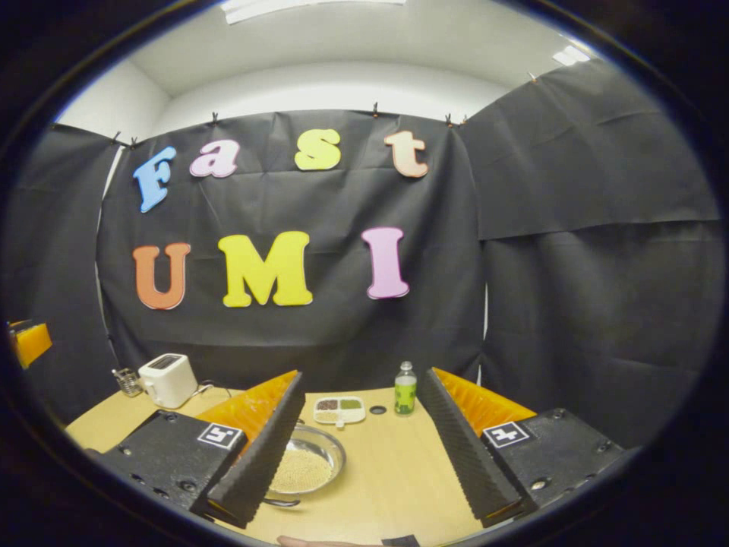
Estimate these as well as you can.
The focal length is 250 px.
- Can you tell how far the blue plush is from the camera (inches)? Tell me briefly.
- I don't see a blue plush.
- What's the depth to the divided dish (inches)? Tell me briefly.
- Looking through the camera, the divided dish is about 25.9 inches away.
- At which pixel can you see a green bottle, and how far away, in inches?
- x=405, y=388, 23.7 inches
